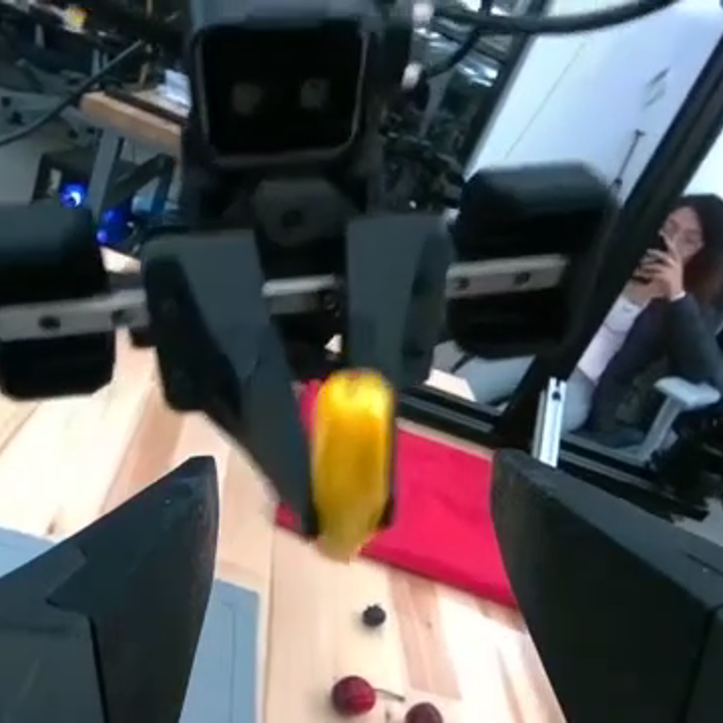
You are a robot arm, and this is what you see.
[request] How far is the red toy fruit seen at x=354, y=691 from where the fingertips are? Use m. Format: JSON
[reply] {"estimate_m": 0.308}
